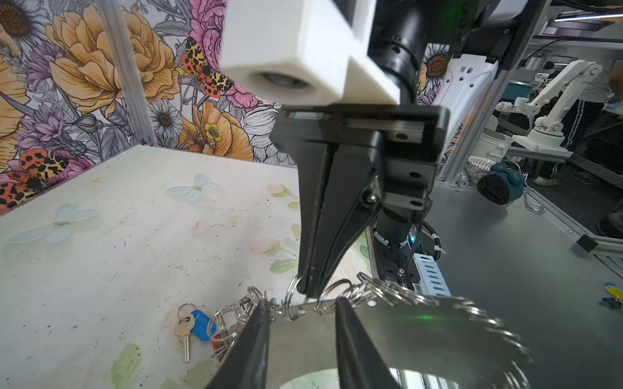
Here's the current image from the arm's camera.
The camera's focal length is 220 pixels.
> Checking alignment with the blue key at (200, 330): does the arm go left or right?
Easy: left.
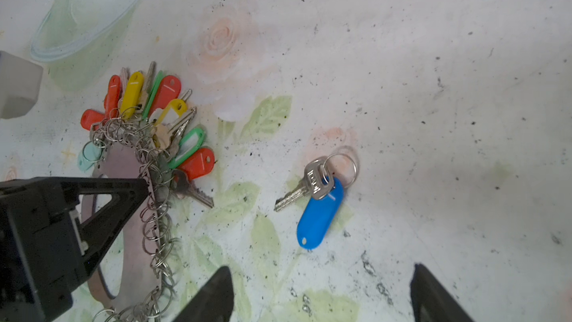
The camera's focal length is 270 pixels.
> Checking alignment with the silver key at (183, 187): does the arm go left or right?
Easy: left.
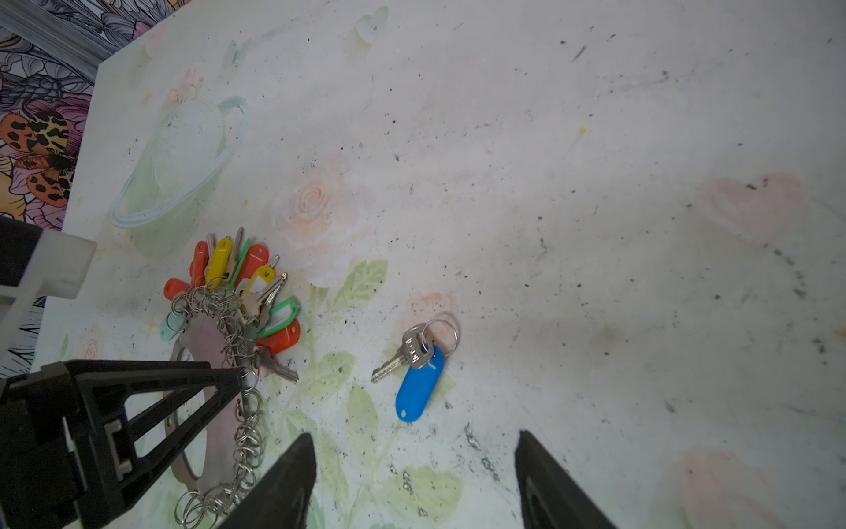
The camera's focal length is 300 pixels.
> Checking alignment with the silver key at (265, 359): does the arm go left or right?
Easy: left.
